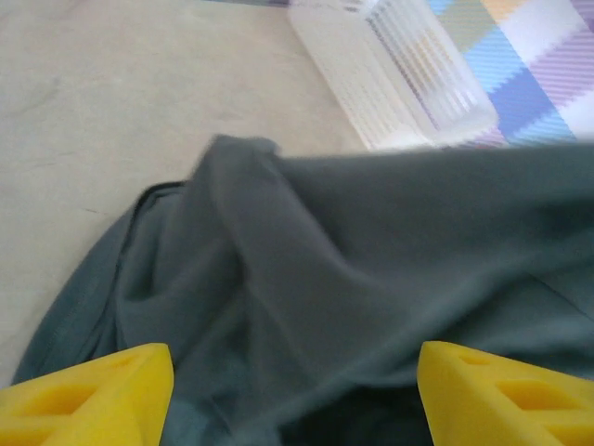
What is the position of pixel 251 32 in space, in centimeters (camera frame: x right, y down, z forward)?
(-5.8, -27.3, 51.7)

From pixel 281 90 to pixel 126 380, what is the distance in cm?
48.1

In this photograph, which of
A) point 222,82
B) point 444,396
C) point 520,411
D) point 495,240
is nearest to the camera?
point 520,411

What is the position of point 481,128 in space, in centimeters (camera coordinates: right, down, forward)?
(29.0, -14.6, 55.4)

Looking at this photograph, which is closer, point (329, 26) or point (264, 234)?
point (264, 234)

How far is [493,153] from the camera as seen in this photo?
0.128 metres

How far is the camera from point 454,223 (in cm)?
13.1

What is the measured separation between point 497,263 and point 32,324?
0.294 meters

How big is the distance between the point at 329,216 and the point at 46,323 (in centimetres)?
21.8

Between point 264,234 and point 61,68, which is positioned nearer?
point 264,234

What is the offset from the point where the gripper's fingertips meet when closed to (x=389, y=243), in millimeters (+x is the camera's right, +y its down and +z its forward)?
(36, -28, 46)

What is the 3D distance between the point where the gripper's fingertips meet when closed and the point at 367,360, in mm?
48

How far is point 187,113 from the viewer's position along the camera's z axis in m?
0.403

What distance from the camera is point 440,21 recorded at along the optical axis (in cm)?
67.5

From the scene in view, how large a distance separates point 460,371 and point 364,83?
47.1cm

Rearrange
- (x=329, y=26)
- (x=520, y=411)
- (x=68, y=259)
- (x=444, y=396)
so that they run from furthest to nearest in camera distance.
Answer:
1. (x=329, y=26)
2. (x=68, y=259)
3. (x=444, y=396)
4. (x=520, y=411)

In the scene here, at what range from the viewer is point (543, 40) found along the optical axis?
577 millimetres

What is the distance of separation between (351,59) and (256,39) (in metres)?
0.140

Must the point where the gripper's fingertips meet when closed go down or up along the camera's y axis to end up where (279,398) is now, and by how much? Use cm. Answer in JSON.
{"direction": "down", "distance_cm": 4.0}

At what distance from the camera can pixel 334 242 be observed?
0.146 meters

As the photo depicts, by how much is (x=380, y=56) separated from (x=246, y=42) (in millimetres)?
286

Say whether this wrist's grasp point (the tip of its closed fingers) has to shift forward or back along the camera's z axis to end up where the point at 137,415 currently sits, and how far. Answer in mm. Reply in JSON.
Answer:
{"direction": "back", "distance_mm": 18}

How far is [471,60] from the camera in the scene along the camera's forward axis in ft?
2.159

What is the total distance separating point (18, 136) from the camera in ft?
0.991

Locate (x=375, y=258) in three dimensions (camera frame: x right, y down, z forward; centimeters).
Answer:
(3.2, 1.3, 14.0)

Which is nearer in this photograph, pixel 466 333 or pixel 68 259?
pixel 466 333

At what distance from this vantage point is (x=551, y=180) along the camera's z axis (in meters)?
0.120
